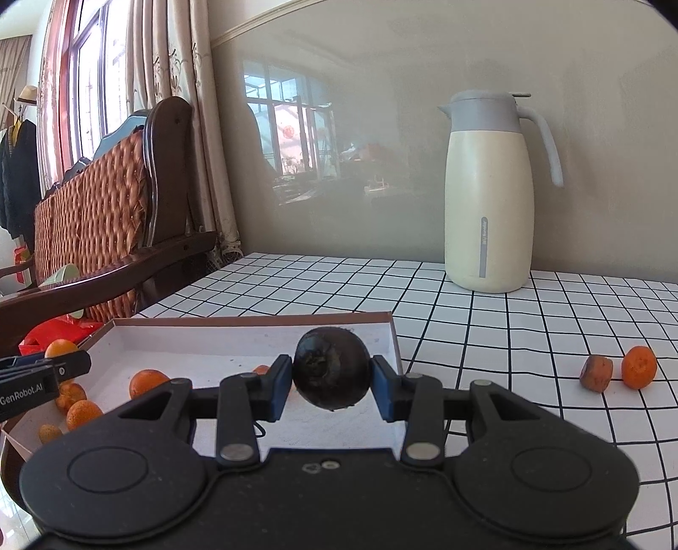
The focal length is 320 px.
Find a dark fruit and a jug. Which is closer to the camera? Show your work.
Dark fruit: pixel (330, 367), depth ≈ 12.9 cm
Jug: pixel (488, 172), depth ≈ 33.8 cm
Comparison: 12.9 < 33.8
Closer to the camera: dark fruit
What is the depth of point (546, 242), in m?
0.441
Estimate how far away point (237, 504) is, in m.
0.042
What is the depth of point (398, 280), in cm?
46.6
